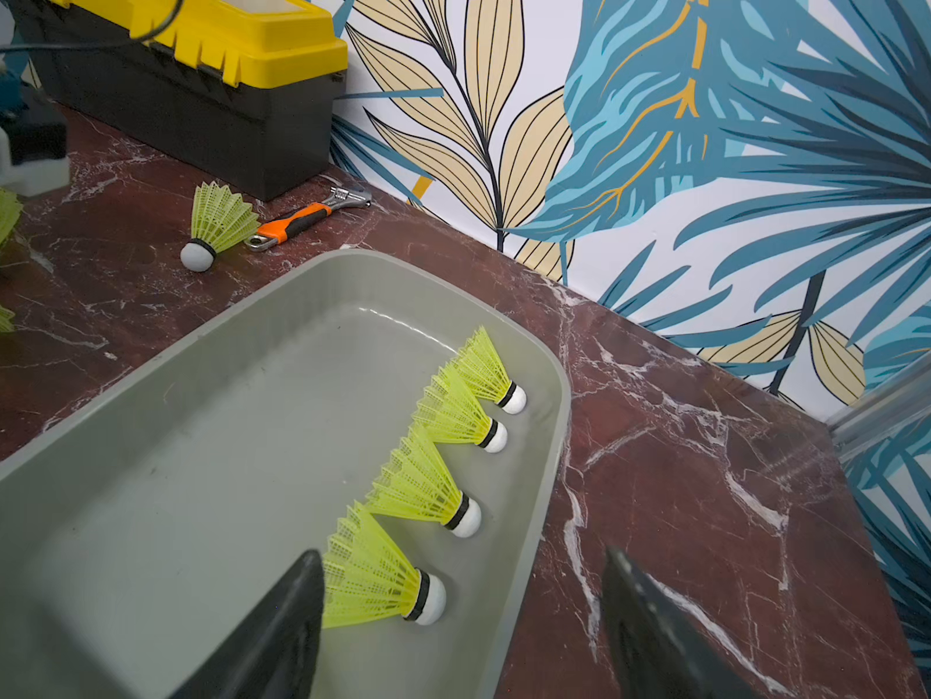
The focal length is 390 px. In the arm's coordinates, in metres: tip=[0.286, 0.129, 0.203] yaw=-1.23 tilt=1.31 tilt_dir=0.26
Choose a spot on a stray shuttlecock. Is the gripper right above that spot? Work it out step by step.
Stray shuttlecock: at (414, 491)
Where the gripper would land: below the picture
Gap right in the picture ≈ 0.008 m
Gap up in the picture ≈ 0.096 m
Picture right, in the arm's axes = (cos(yaw), sin(yaw)) = (cos(-1.23), sin(-1.23)) = (0.334, -0.942)
Picture up, in the arm's axes = (-sin(yaw), cos(yaw)) = (0.942, 0.334)
Move = gap right * picture right + gap up * picture up = 0.008 * (0.334, -0.942) + 0.096 * (0.942, 0.334) = (0.093, 0.025) m
New position = tip + move = (0.286, 0.129) + (0.093, 0.025) = (0.379, 0.154) m
Length of the move = sqrt(0.093^2 + 0.025^2) = 0.096 m
Lined up (within 0.02 m)? 0.096 >= 0.02, so no
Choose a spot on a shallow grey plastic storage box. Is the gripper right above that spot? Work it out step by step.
Shallow grey plastic storage box: at (92, 566)
Where the gripper would land: below the picture
Gap right in the picture ≈ -0.164 m
Gap up in the picture ≈ 0.049 m
Picture right, in the arm's axes = (cos(yaw), sin(yaw)) = (cos(-1.23), sin(-1.23)) = (0.334, -0.942)
Picture up, in the arm's axes = (-sin(yaw), cos(yaw)) = (0.942, 0.334)
Move = gap right * picture right + gap up * picture up = -0.164 * (0.334, -0.942) + 0.049 * (0.942, 0.334) = (-0.009, 0.171) m
New position = tip + move = (0.286, 0.129) + (-0.009, 0.171) = (0.277, 0.300) m
Length of the move = sqrt((-0.009)^2 + 0.171^2) = 0.171 m
Lined up (within 0.02 m)? 0.171 >= 0.02, so no
